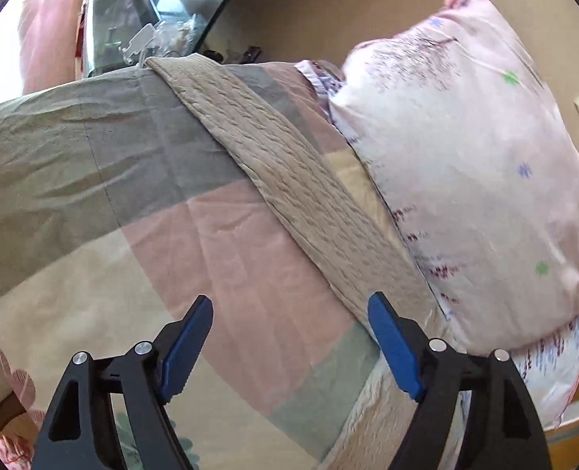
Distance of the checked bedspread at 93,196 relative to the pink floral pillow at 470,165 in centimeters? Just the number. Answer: 35.2
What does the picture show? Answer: A black two-fingered gripper is over a bed with a patchwork-patterned cover, a long strip of beige ribbed fabric and white pillows with a floral print.
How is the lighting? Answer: Fairly even and soft, with no harsh shadows.
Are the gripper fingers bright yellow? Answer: No, they're black.
